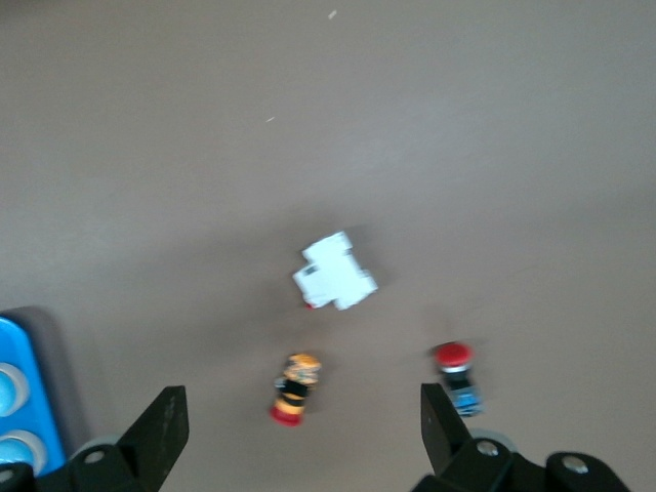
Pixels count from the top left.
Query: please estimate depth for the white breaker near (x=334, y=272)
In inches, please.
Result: Estimated at 16.6 inches.
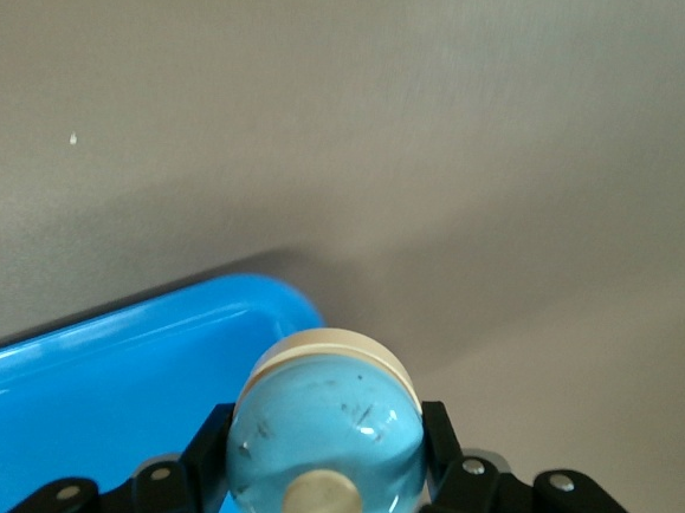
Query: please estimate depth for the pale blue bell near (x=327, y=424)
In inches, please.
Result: Estimated at 4.5 inches.
